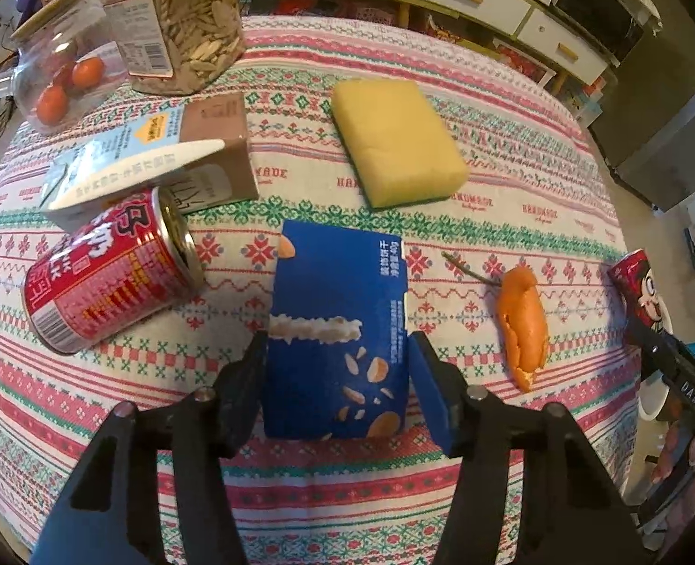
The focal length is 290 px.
1. Is the separation between the spot at (x=481, y=226) and the camera under 40 cm? Answer in JSON.
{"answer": true}
2. Compute the depth of the spot at (x=143, y=304) in camera coordinates. In cm, please. Answer in JSON.
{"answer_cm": 9.3}
3. how far is it the spot at (x=279, y=92) to the spot at (x=290, y=64)
In cm, please. Answer in JSON.
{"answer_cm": 4.1}
4. What is the direct line distance between the spot at (x=261, y=464) and the spot at (x=481, y=226), in cm? Answer in JSON.
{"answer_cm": 18.4}
5. Which of the spot at (x=261, y=464) and the spot at (x=406, y=221) is at the front, depth-wise? Answer in JSON.
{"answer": "spot at (x=261, y=464)"}
6. Do you think the spot at (x=290, y=64) or the spot at (x=226, y=284) is closer to the camera? Answer in JSON.
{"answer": "spot at (x=226, y=284)"}
7. How far away from the viewer does the spot at (x=279, y=92) sit, in cm? Answer in JSON.
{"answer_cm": 16.9}
